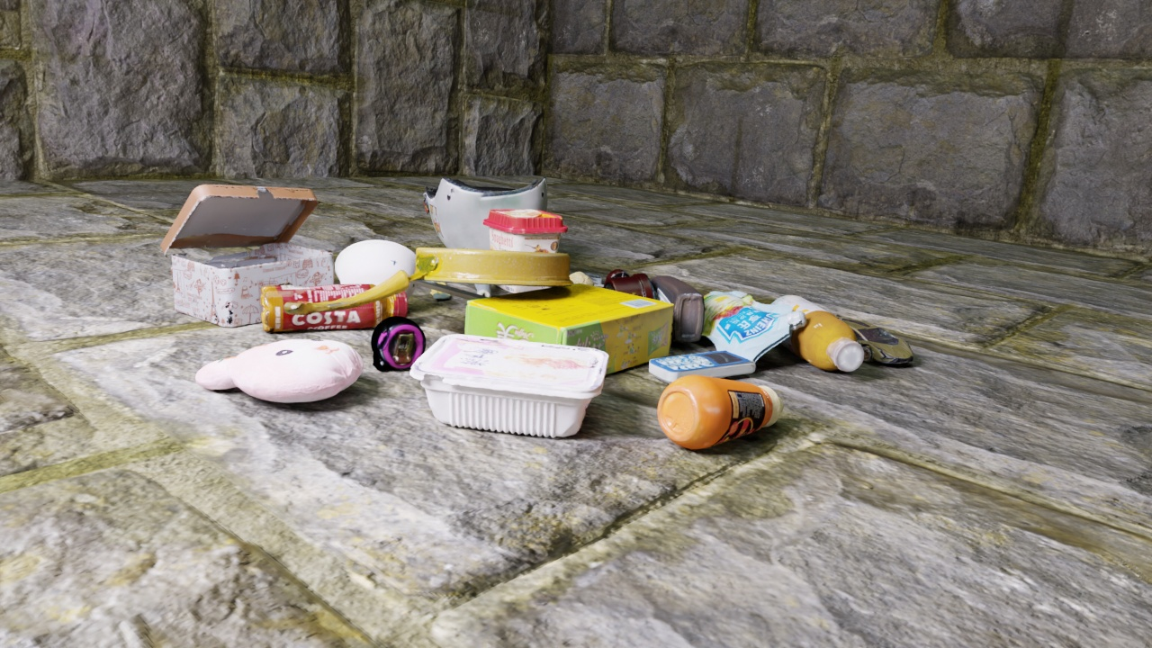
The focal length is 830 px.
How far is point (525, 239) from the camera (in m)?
1.290
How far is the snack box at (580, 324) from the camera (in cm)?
98.8
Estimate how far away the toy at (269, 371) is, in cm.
80.6
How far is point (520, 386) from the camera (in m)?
0.755
